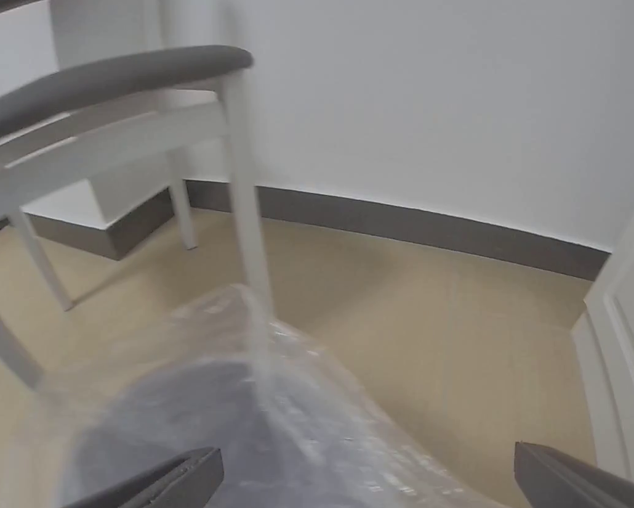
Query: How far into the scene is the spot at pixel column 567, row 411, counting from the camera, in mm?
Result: about 382 mm
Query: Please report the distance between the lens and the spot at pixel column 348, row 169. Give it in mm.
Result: about 743 mm
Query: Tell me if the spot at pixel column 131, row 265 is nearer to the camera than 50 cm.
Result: no
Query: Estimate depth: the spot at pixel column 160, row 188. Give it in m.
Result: about 0.875 m
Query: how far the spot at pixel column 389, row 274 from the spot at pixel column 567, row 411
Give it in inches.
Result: about 17.5 in
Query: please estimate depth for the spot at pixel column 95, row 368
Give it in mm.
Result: about 509 mm
